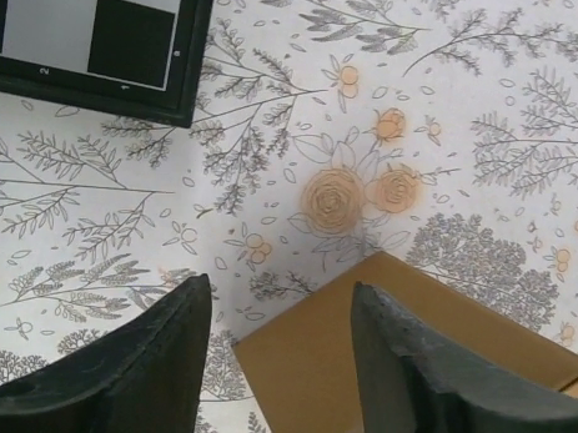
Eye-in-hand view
Question: Tell me the distance between the camera and the box @ (295, 355). Give it in cm.
Answer: Approx. 28.0 centimetres.

Question: What's the left-right separation from the fingertips to the box @ (295, 355) (cm)?
Answer: Right by 0.6 centimetres.

